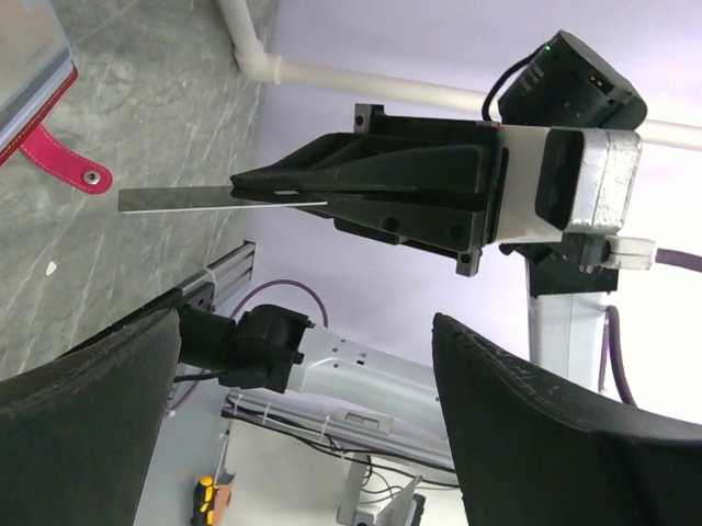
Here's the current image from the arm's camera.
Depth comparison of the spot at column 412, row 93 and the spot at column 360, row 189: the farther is the spot at column 412, row 93.
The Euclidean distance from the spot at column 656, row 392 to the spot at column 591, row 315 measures 51.2 cm.
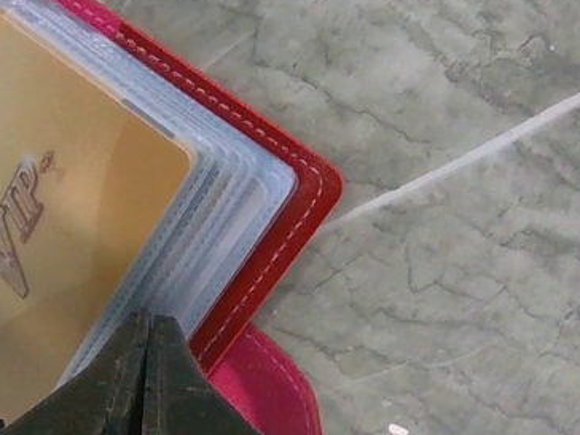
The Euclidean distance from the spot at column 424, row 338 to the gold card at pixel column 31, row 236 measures 8.7 cm.
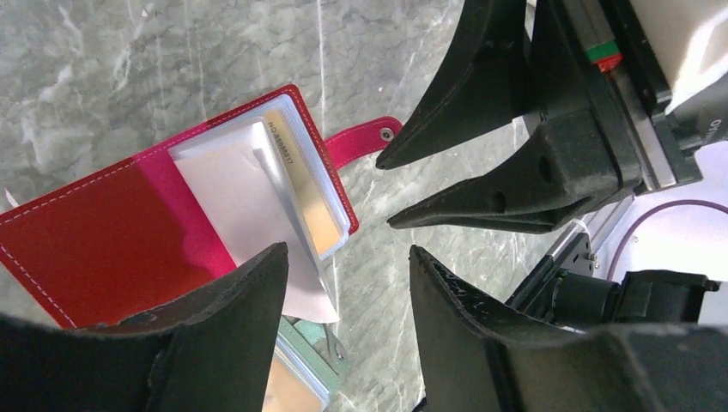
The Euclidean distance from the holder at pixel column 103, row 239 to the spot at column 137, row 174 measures 3.2 cm.
